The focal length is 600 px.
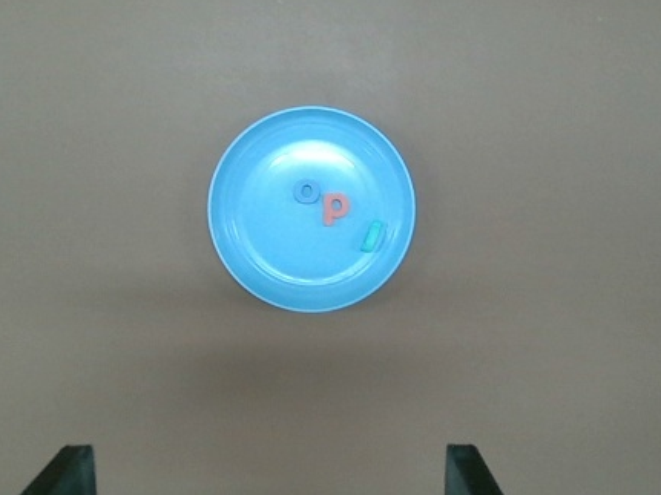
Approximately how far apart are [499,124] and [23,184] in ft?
1.546

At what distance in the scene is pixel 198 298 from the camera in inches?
23.54

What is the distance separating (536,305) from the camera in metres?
0.619

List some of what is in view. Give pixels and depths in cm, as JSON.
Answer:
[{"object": "blue plate", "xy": [275, 242], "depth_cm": 58.6}]

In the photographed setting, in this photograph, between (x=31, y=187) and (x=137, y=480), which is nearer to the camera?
(x=31, y=187)

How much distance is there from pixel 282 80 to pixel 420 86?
0.134m

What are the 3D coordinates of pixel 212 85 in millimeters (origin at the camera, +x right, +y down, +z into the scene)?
(-114, -157, 565)

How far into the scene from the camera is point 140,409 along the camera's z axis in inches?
24.13

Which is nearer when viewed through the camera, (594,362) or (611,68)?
(611,68)

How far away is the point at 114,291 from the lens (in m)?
0.593

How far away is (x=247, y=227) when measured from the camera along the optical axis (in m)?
0.580

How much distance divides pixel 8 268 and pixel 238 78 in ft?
0.981

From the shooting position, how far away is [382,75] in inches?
22.55

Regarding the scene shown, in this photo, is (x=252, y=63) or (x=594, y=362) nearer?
(x=252, y=63)

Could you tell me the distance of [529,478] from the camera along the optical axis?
0.649 m

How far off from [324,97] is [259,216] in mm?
132

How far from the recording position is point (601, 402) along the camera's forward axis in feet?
2.098

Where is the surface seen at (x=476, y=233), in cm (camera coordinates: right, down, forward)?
(14.6, -1.4, 60.4)
